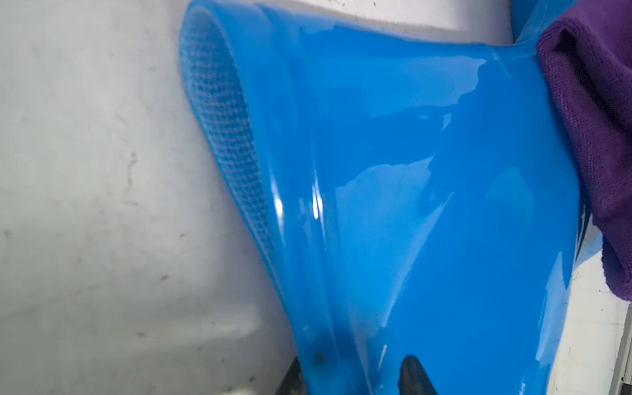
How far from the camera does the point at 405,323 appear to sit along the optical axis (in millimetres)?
103

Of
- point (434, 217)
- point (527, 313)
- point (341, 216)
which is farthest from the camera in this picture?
point (527, 313)

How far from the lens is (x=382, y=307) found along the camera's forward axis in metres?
0.098

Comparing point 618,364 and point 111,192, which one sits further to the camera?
point 618,364

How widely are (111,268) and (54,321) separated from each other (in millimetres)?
12

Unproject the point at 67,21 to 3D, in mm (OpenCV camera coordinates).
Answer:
(-49, -33, 67)

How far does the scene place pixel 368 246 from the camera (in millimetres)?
95

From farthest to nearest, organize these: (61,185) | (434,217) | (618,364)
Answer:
(618,364)
(434,217)
(61,185)

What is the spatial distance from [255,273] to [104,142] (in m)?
0.046

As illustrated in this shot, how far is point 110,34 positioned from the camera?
71mm

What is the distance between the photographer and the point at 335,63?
0.088 metres

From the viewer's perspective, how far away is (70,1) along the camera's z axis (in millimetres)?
68

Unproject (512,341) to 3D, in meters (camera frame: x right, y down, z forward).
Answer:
(0.084, 0.057, 0.138)

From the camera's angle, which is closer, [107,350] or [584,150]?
[107,350]

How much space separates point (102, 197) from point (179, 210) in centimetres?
1.5

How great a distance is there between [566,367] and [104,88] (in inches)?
13.92

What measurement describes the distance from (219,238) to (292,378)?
0.037 meters

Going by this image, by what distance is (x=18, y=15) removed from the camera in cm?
6.3

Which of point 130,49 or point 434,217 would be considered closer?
point 130,49

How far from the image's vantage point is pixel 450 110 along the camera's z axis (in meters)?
0.117

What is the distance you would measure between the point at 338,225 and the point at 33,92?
0.068m

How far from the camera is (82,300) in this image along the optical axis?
0.068m

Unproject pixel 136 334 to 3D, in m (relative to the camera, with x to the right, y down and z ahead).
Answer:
(-0.037, 0.027, 0.073)
